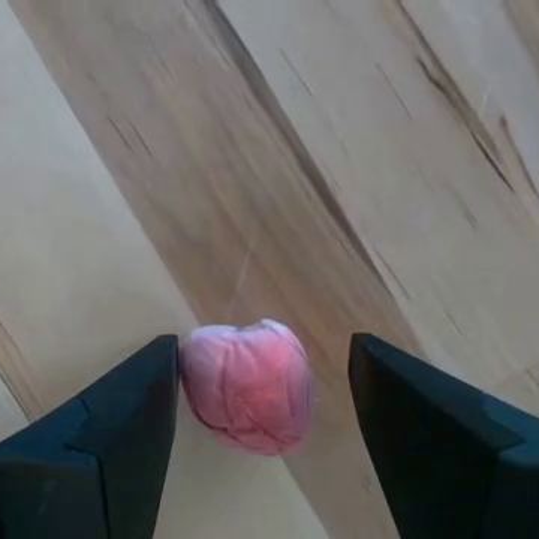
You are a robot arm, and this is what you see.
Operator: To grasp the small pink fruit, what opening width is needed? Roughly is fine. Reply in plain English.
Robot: A gripper closing on the small pink fruit needs an opening of about 3 cm.
